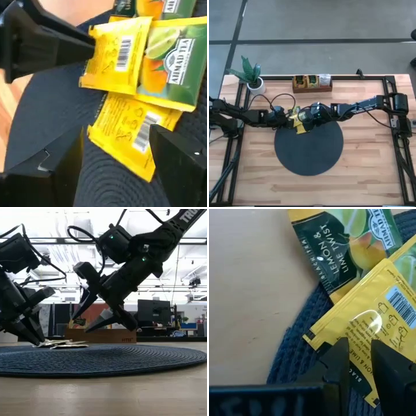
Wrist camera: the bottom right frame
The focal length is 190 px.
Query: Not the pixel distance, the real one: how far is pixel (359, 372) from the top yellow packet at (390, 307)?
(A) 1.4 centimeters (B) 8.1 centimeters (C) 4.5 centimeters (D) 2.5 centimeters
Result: C
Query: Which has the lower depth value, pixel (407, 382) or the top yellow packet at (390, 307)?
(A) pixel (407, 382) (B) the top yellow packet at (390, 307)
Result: A
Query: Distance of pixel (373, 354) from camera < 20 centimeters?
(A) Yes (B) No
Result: A
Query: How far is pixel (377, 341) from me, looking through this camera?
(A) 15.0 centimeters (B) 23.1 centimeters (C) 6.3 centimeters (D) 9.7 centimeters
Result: D
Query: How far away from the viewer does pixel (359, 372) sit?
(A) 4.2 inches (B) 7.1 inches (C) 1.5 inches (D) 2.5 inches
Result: A
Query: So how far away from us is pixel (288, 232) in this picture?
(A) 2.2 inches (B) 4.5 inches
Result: B
